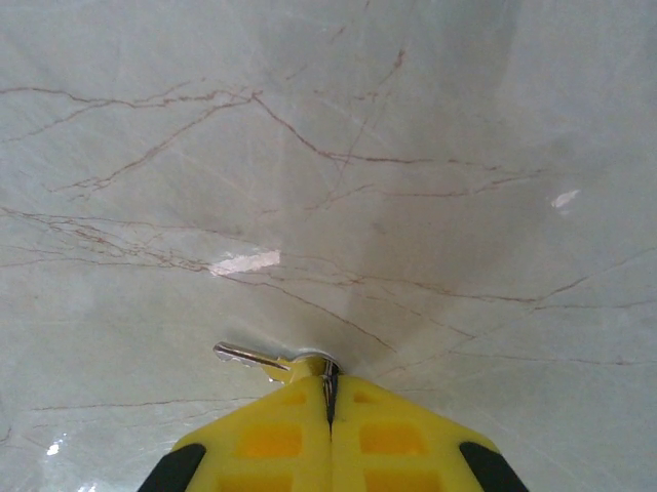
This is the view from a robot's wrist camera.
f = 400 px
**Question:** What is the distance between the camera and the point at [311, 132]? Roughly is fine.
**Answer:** 0.07m

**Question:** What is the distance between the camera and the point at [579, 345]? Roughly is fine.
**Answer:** 0.08m

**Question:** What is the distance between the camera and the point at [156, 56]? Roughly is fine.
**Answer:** 0.07m

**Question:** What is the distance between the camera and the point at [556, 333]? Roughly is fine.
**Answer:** 0.08m

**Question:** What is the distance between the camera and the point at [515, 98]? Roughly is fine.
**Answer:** 0.06m

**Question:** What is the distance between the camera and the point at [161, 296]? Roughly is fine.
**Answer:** 0.09m

